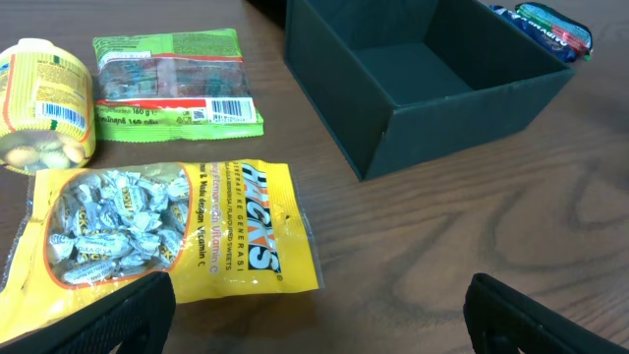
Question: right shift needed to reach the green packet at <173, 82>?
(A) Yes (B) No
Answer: (B) No

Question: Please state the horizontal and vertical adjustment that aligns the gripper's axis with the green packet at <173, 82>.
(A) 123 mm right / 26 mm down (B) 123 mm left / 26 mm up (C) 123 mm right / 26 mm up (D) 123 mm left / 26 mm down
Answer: (B) 123 mm left / 26 mm up

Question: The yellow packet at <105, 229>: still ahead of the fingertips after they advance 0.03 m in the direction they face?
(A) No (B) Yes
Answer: (B) Yes

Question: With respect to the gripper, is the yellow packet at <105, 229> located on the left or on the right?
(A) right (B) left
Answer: (B) left

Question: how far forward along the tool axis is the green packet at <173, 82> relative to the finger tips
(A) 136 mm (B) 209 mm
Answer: (B) 209 mm

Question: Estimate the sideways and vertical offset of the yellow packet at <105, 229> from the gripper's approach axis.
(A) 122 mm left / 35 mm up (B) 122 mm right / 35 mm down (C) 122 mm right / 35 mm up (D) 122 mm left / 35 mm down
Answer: (D) 122 mm left / 35 mm down

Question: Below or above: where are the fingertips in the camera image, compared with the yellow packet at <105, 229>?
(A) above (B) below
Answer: (B) below

